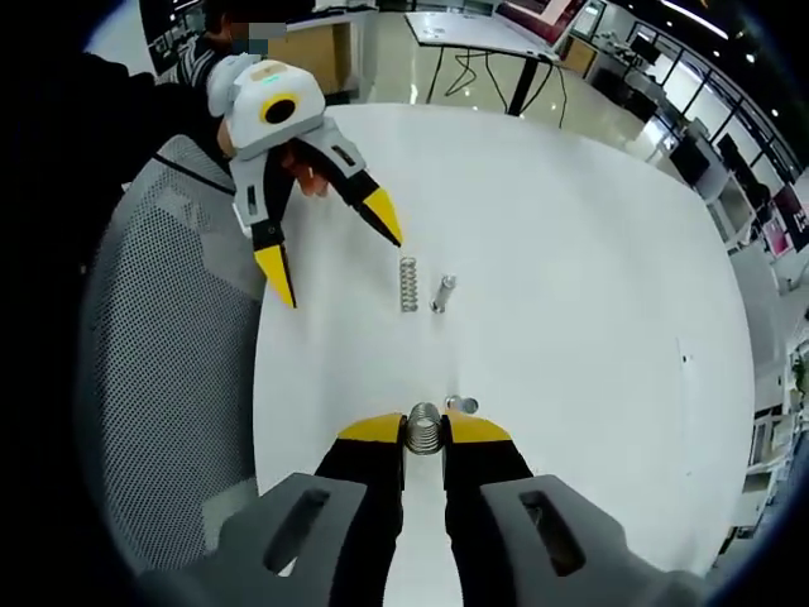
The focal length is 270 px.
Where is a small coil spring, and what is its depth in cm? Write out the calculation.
Pixel: (408, 277)
Edge pixels: (407, 257), (409, 311)
Apparent size = sqrt((409 - 407)^2 + (311 - 257)^2) = 54 px
Actual size ≈ 5.5 cm
Distance = focal length * actual size / apparent size = 270 * 5.5 / 54 = 27.5 cm
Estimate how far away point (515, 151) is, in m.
0.36
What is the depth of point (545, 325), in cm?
25.7
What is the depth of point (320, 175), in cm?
21.4
